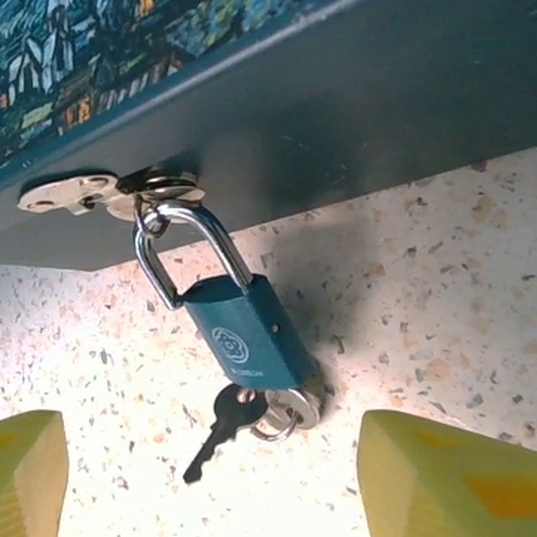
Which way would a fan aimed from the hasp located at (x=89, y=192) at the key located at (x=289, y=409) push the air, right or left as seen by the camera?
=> Right
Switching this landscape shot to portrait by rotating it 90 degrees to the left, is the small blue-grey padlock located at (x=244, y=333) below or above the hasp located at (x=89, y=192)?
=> Above
